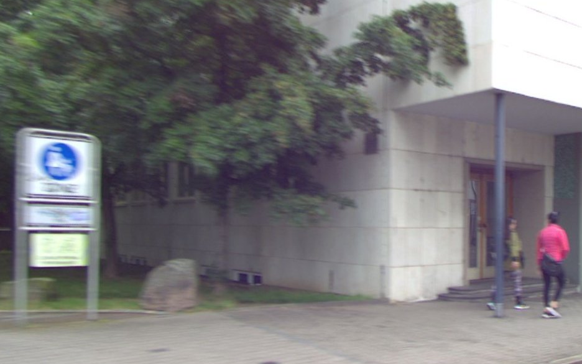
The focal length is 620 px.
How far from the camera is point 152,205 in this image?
71.1ft

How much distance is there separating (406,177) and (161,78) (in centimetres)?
458

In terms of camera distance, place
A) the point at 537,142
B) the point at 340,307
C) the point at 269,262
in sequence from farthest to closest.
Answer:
the point at 269,262 > the point at 537,142 > the point at 340,307

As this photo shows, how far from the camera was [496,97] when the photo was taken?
32.4 ft

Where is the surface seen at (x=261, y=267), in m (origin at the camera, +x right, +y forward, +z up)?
(-0.69, 15.28, -2.01)

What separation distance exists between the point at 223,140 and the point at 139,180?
8.76 metres

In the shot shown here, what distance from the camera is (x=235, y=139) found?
9.09 meters

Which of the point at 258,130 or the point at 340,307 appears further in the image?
the point at 340,307

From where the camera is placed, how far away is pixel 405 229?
1141 cm

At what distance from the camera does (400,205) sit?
11336 mm

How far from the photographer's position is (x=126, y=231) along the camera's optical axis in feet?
78.1

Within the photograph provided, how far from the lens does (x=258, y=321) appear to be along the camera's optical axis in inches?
326

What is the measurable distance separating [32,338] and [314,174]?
532 centimetres

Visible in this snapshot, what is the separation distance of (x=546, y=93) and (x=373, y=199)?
367 cm

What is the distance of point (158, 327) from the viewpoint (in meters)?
7.88

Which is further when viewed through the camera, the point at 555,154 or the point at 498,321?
the point at 555,154

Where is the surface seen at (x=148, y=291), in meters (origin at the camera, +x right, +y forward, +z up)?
(-2.03, 9.31, -1.54)

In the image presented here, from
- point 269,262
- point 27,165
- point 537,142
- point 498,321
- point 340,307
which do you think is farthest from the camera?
point 269,262

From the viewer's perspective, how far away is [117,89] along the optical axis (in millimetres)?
9840

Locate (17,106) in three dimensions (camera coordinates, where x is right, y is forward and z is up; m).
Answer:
(-4.62, 11.50, 1.22)

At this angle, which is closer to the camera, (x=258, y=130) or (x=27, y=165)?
(x=27, y=165)

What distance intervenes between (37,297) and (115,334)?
280 cm

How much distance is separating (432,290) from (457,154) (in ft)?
8.88
